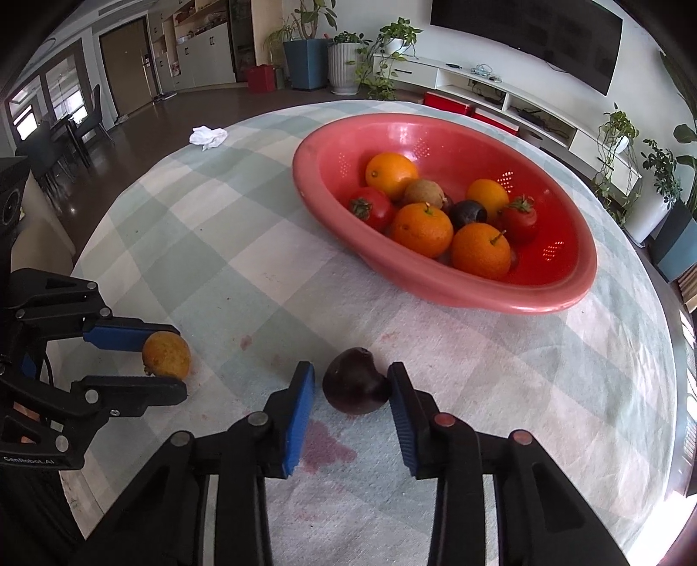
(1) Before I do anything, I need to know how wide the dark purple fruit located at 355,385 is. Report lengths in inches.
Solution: About 1.0 inches across.
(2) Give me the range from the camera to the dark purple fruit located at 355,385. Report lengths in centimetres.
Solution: About 10.7 centimetres.
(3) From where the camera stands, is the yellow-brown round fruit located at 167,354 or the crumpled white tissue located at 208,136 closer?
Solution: The nearer one is the yellow-brown round fruit.
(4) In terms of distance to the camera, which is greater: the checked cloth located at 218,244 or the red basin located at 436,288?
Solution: The checked cloth.
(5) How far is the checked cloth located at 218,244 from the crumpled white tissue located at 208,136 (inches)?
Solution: roughly 7.6 inches
